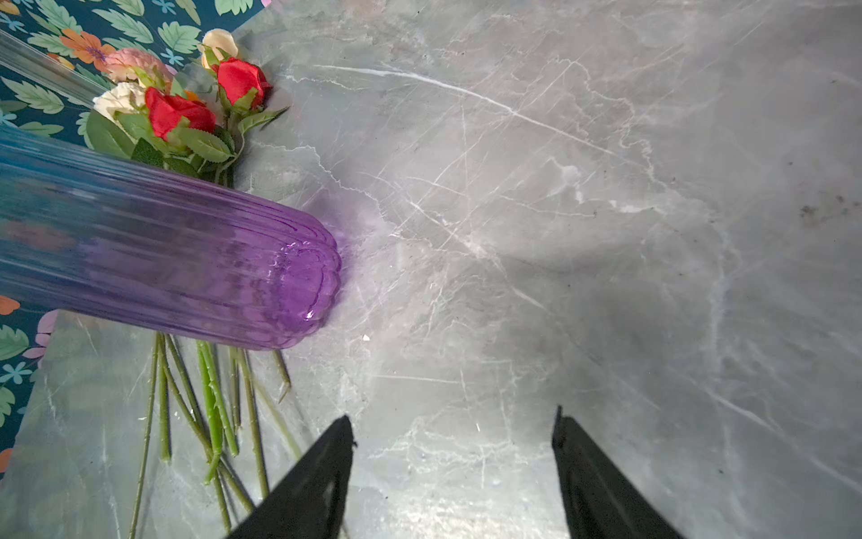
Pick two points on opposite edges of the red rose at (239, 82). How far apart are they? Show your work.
Physical size ≈ 4.6 cm
Edges: (225, 92), (260, 70)
Apparent size = √((260 − 225)² + (92 − 70)²) = 41 px
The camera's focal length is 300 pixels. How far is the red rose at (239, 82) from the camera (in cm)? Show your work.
Depth = focal length × physical size / apparent size = 300 × 4.6 / 41 = 33.7 cm
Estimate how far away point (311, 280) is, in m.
0.222
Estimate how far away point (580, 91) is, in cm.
20.2
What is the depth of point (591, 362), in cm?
16.0
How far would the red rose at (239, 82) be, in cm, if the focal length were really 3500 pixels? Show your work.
Depth = focal length × physical size / apparent size = 3500 × 4.6 / 41 = 392.7 cm
